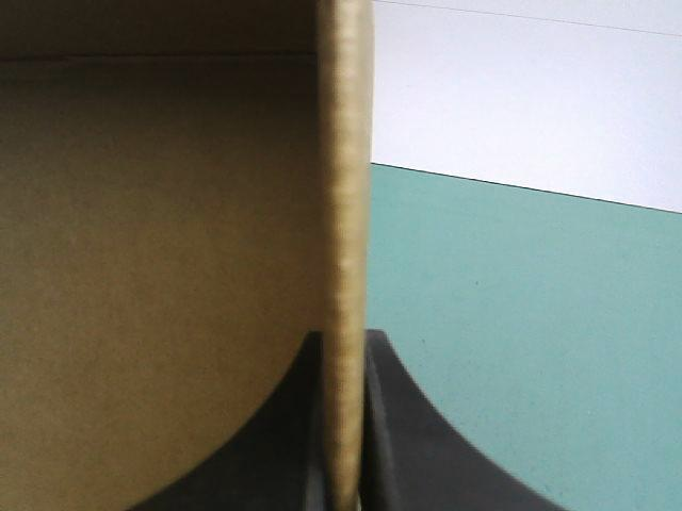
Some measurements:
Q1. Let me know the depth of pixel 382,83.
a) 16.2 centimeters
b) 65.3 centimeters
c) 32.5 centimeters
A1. b

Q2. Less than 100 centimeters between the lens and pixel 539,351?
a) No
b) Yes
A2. b

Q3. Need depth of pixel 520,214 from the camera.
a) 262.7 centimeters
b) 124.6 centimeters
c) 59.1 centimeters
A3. c

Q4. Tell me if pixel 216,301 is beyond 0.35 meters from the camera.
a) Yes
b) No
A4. b

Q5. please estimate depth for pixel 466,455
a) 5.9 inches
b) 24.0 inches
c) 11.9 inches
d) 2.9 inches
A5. d

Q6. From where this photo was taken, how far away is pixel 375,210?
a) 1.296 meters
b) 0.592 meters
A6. b

